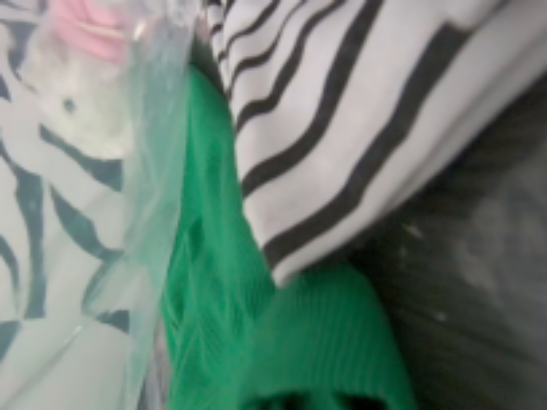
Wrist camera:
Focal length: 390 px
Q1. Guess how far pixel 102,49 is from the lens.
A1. The depth is 11.6 inches.

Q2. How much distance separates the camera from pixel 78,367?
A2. It's roughly 18.7 inches from the lens.

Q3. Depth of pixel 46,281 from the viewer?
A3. Roughly 17.9 inches.

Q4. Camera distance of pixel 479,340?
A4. 2.4 inches, roughly.

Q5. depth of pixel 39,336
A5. Maybe 17.9 inches.

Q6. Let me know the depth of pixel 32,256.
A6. That's 17.6 inches.

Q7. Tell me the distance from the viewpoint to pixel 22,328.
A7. It's 17.6 inches away.

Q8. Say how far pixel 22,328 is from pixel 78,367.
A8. Approximately 3.2 inches.

